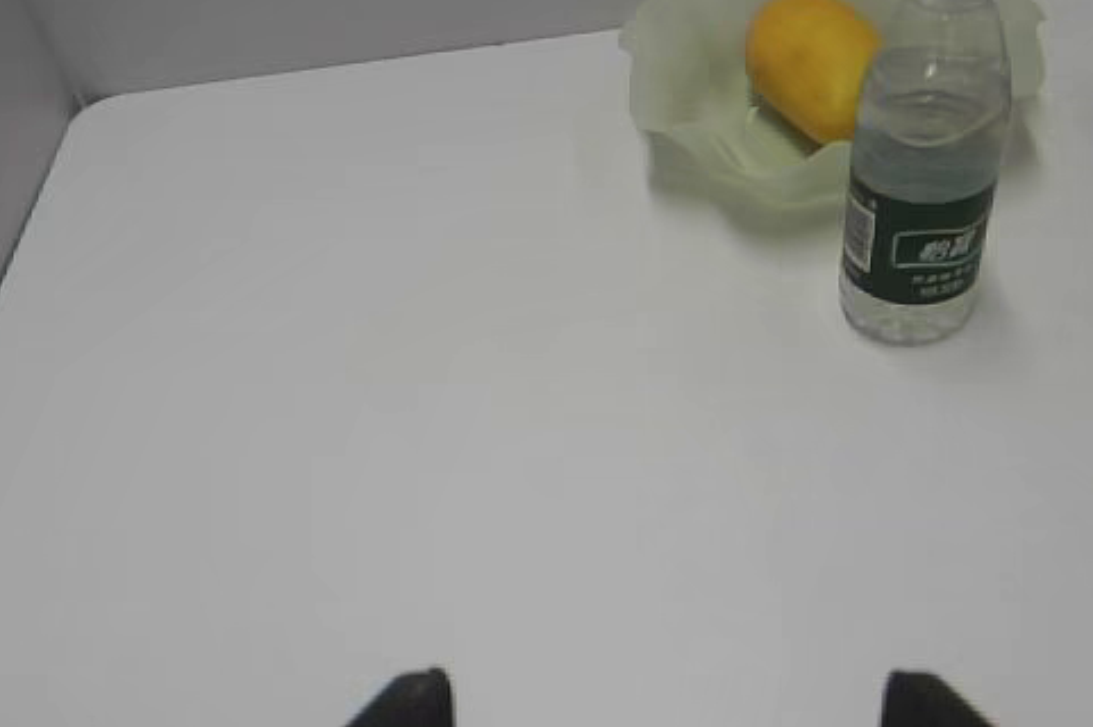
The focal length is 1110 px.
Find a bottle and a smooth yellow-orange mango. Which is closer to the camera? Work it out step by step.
Bottle: pixel (932, 130), depth ≈ 41.2 cm
Smooth yellow-orange mango: pixel (810, 48), depth ≈ 55.9 cm
Comparison: 41.2 < 55.9
Closer: bottle
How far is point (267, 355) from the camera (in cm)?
51.8
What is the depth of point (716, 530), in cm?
43.1
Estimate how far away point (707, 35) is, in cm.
61.1
